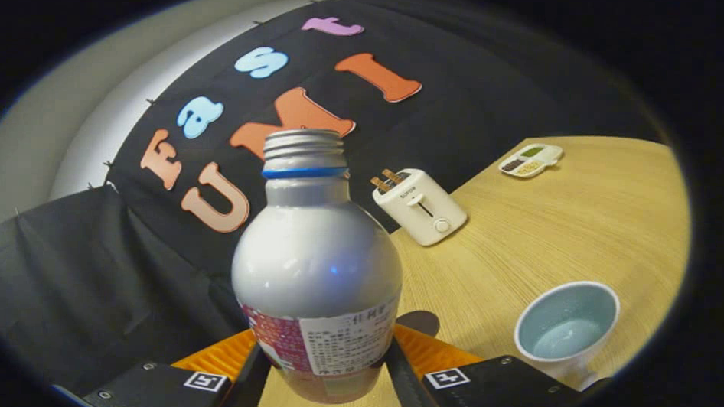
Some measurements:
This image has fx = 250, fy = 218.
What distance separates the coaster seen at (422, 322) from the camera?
32.2 centimetres
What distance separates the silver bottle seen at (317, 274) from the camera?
7.3 centimetres
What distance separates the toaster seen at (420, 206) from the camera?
47.6 centimetres
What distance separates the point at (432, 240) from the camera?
49.5 centimetres
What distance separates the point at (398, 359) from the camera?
9.2 centimetres
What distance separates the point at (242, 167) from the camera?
78.6 centimetres
